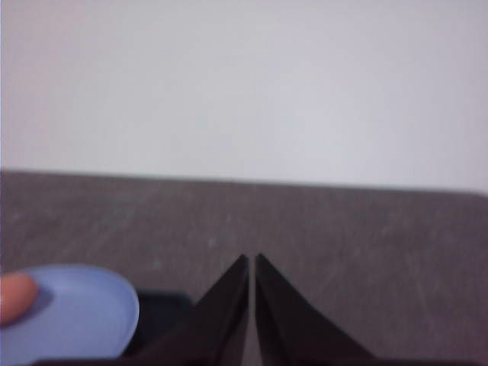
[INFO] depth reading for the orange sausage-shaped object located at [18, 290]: 0.334 meters
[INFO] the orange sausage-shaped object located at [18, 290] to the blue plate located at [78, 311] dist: 0.059 meters
